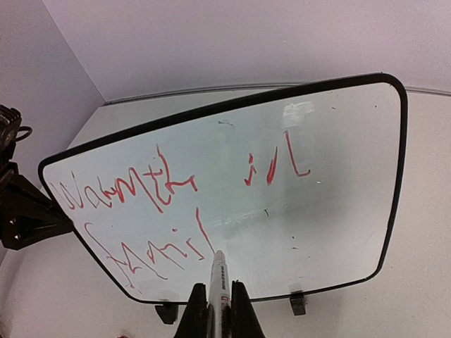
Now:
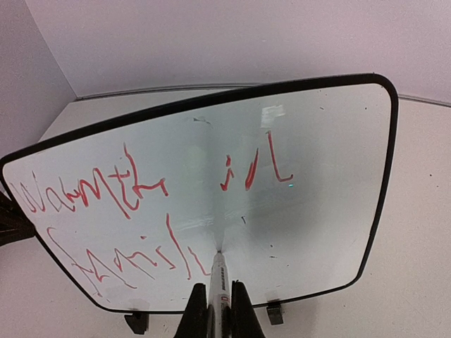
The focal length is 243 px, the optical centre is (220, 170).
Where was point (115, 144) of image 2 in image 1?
[149, 146]
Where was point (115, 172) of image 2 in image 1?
[149, 171]
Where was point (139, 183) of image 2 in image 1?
[171, 180]
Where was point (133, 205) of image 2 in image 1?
[166, 201]
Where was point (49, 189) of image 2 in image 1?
[88, 188]
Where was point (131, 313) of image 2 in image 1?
[161, 303]
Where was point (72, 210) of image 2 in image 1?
[109, 206]
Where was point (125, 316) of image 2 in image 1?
[156, 307]
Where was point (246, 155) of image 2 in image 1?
[267, 153]
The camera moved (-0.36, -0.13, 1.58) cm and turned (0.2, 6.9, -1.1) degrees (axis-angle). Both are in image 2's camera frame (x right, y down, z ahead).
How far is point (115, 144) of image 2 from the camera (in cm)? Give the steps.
Same point in image 1: (149, 146)
Lens distortion: too large to triangulate
Depth by eye ≈ 13.4 cm
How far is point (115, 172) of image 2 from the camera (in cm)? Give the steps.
Same point in image 1: (149, 171)
Lens distortion: too large to triangulate
Depth by eye ≈ 14.3 cm
